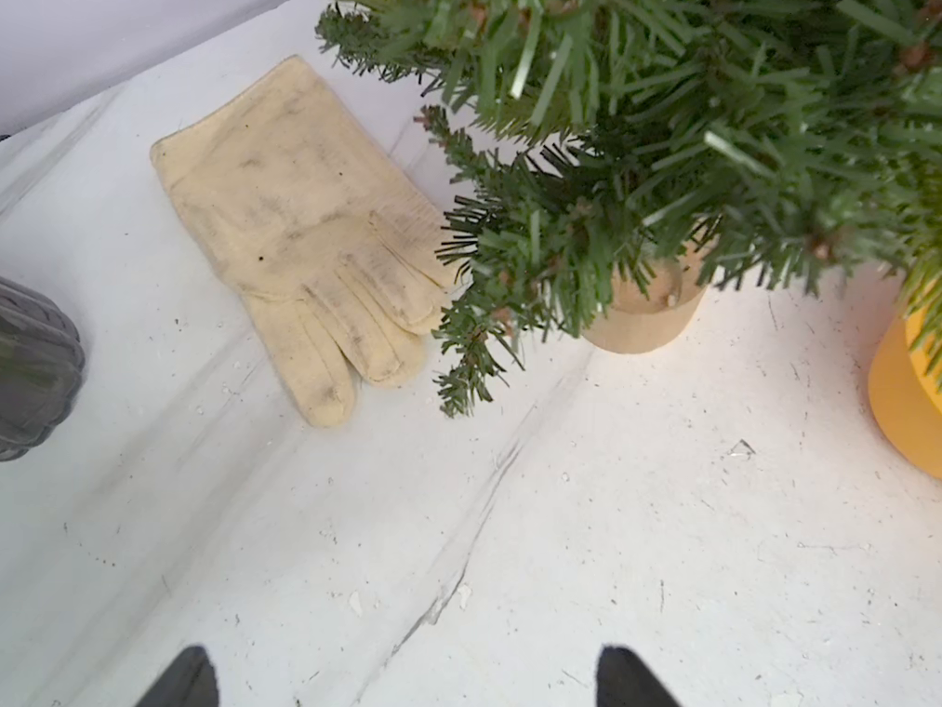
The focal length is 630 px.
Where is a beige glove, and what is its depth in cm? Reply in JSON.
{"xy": [313, 225], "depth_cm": 40.8}
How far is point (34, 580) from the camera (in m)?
0.355
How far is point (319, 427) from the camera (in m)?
0.362
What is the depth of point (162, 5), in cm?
50.5
